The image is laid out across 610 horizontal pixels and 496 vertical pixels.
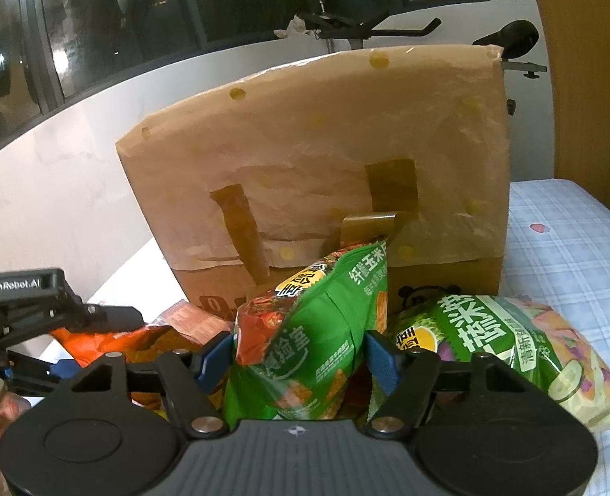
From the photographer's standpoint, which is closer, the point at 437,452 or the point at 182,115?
the point at 437,452

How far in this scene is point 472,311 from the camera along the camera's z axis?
0.521 feet

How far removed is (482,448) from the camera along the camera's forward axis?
4.1 centimetres

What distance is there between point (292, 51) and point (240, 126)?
147.3cm

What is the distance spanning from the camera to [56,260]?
89.9cm

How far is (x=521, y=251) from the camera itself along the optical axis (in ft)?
0.996

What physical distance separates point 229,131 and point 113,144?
108.4cm

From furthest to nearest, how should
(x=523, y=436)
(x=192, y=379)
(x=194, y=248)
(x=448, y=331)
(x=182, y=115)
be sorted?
(x=194, y=248), (x=182, y=115), (x=448, y=331), (x=192, y=379), (x=523, y=436)

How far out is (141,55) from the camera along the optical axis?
102.7 centimetres

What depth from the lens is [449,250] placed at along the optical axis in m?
0.187

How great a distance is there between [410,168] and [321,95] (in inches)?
2.58

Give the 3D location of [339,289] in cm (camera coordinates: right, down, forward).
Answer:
(1.4, 1.7, 12.6)

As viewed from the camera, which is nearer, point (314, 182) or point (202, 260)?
point (314, 182)

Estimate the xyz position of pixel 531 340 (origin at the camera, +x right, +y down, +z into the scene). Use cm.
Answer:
(11.2, 4.4, 11.5)

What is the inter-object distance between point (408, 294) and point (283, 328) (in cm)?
14.0

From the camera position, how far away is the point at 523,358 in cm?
11.2

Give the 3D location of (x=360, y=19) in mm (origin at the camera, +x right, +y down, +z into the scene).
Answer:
(302, -1220, 1276)

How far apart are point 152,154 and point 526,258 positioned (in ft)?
1.302

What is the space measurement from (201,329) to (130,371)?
20.8 centimetres

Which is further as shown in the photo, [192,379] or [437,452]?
[192,379]

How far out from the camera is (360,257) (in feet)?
0.481

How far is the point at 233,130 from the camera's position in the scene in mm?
183

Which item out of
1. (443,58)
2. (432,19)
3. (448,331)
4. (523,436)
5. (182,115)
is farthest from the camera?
(432,19)
